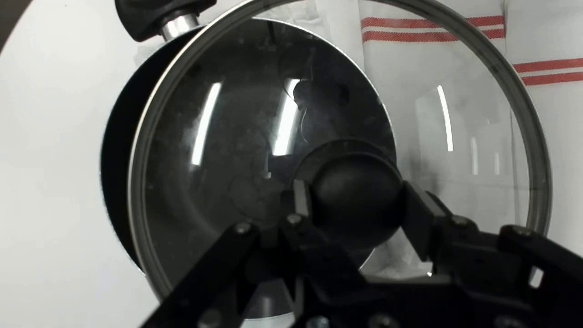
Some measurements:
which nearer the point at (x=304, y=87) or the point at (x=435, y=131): point at (x=304, y=87)
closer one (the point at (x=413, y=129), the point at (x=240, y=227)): point at (x=240, y=227)
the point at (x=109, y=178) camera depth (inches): 11.5
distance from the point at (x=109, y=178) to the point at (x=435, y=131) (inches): 12.8
